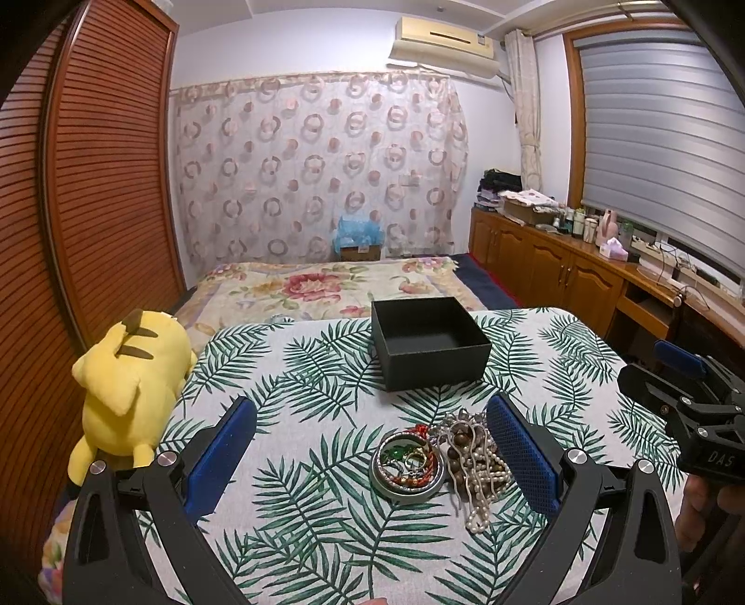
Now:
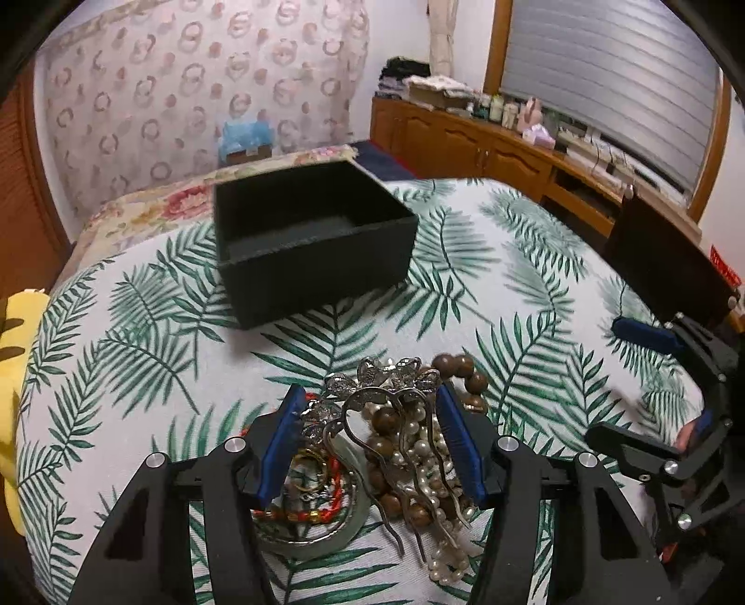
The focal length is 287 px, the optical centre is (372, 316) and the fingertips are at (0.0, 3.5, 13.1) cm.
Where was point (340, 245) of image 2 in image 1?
[449, 354]
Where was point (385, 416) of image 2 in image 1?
[461, 436]
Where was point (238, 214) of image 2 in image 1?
[388, 323]
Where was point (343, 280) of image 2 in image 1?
[447, 374]
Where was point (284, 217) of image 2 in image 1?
[413, 328]
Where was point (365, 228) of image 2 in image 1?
[464, 347]
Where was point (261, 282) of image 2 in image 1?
[404, 369]
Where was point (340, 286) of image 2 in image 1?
[445, 377]
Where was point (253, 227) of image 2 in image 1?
[395, 332]
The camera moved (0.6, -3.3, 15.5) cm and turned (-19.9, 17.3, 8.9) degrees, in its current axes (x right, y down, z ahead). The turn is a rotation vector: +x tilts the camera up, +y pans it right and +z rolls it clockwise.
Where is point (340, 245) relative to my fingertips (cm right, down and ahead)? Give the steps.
In image 1: (449, 354)
Lens distortion: too large to triangulate
Estimated depth ≈ 16.3 cm
Right of the camera ≈ -1.8 cm
Down from the camera ≈ -4.2 cm
Offset = (right, down, depth) − fingertips = (-1.8, -4.2, 16.3) − (0.0, 3.5, 13.1) = (-1.8, -7.7, 3.2) cm
Between the fingers? no
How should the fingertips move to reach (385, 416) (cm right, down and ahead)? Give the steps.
In image 1: (461, 436)
Lens distortion: too large to triangulate
Estimated depth ≈ 12.2 cm
Right of the camera ≈ 0.6 cm
Down from the camera ≈ 4.4 cm
Offset = (right, down, depth) − fingertips = (0.6, 4.4, 12.2) − (0.0, 3.5, 13.1) = (0.6, 0.9, -0.9) cm
Between the fingers? yes
